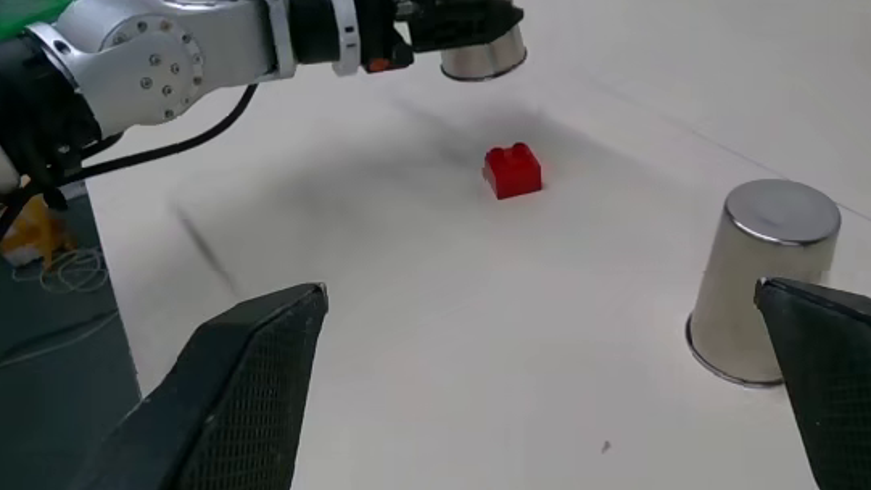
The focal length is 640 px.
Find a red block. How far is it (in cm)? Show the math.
Position in the image: (514, 170)
Opposite edges: (483, 176), (540, 165)
Size in pixels = sqrt((540 - 483)**2 + (176 - 165)**2) = 58 px
Actual size ~ 3.8 cm
Depth = focal length * actual size / size in pixels = 640 * 3.8 / 58 = 41.9 cm
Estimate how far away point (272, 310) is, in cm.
8.4
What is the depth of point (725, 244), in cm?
26.8
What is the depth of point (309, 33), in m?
0.36
